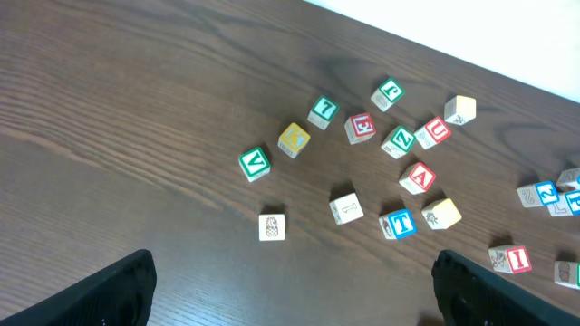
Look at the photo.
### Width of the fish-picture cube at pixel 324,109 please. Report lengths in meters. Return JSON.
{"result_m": 0.030}

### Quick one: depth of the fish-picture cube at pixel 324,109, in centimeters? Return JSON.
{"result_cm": 39.4}

